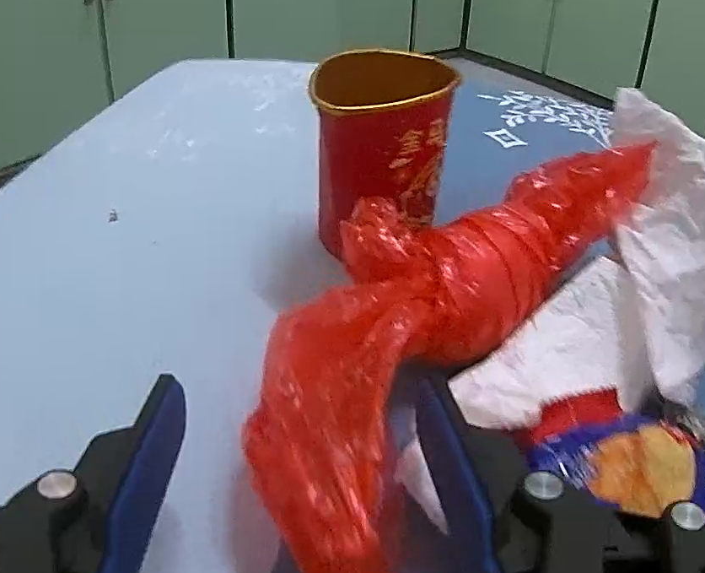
- What's the depth of the cup at x=384, y=147 in this frame?
- Measured from the camera, the cup at x=384, y=147 is 18.9 centimetres away.
- Which is nearer in depth, the crumpled red plastic bag at x=384, y=316 or point x=348, y=409?
- Between the crumpled red plastic bag at x=384, y=316 and point x=348, y=409, the lens is nearest to point x=348, y=409.
- quick q: point x=412, y=266 under 21 centimetres from the cam?
- Yes
- Let me check the distance from point x=118, y=187 to the cup at x=384, y=147.
- A string stretched from point x=118, y=187 to the cup at x=384, y=147 would measure 17.5 centimetres.
- How far is the crumpled red plastic bag at x=384, y=316 to point x=187, y=239?
- From the crumpled red plastic bag at x=384, y=316 to point x=187, y=239 it is 13.8 centimetres.
- Estimate how far from the lens point x=630, y=250 is.
- The distance between the lens and point x=630, y=250 is 17.5 centimetres.
- Which one's nearer, point x=411, y=535 or point x=99, y=20?
- Between point x=411, y=535 and point x=99, y=20, the lens is nearest to point x=411, y=535.
